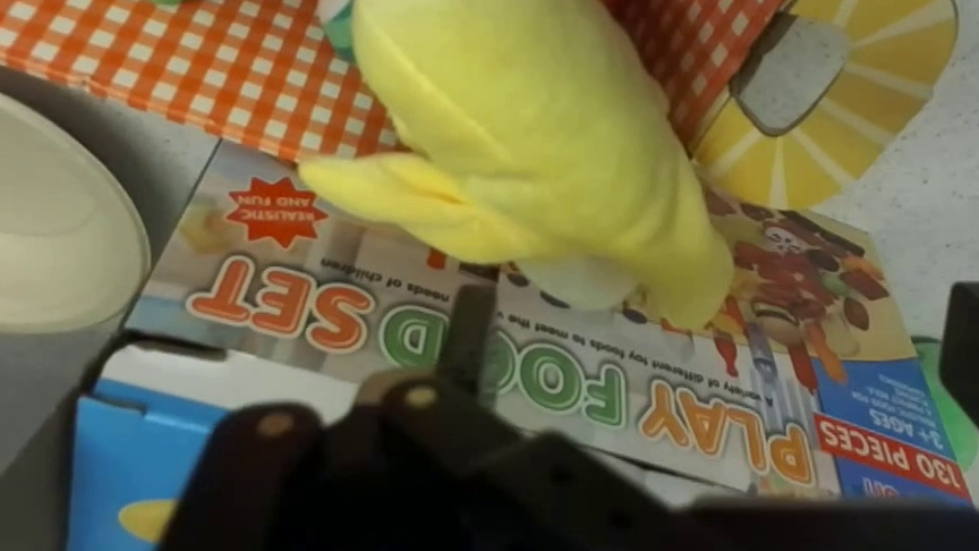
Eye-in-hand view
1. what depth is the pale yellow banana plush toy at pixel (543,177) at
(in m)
Roughly 0.183 meters from the viewpoint.
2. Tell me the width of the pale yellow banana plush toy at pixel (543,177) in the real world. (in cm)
Looks like 9.1 centimeters.
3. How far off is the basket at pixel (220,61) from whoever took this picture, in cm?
Close to 24.8 centimeters.
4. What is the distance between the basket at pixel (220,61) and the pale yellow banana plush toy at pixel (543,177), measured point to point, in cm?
My estimate is 12.2 centimeters.
